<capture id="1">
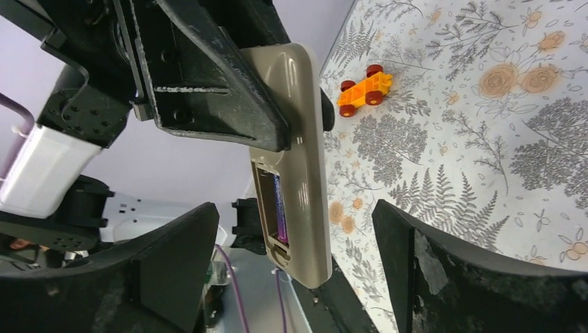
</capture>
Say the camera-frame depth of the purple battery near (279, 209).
156 mm
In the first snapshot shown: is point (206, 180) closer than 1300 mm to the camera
Yes
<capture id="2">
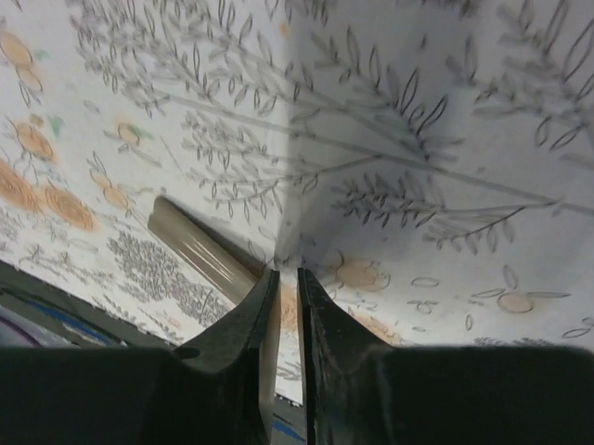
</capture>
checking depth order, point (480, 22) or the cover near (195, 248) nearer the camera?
Point (480, 22)
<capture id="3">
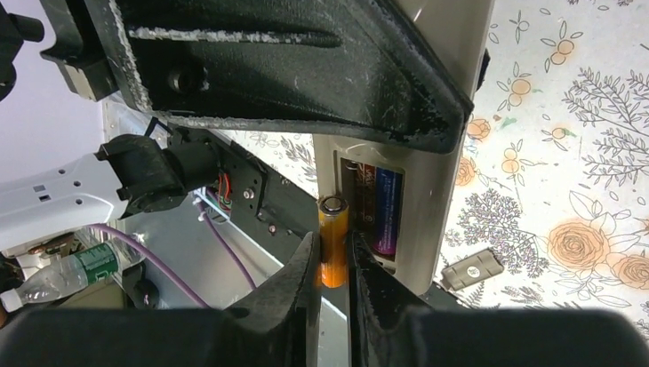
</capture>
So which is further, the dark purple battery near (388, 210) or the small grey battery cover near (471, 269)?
The small grey battery cover
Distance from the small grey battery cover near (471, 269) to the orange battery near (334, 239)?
254 mm
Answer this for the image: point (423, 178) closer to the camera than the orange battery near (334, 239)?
Yes
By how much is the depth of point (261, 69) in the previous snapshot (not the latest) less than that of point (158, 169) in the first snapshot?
660 mm
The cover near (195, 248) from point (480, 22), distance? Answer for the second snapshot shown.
125 mm
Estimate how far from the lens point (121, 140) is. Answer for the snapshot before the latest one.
137 mm
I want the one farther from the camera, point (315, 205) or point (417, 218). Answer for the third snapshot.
Point (315, 205)
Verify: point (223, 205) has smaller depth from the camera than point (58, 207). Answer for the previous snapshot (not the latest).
Yes
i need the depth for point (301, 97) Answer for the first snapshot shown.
126 mm
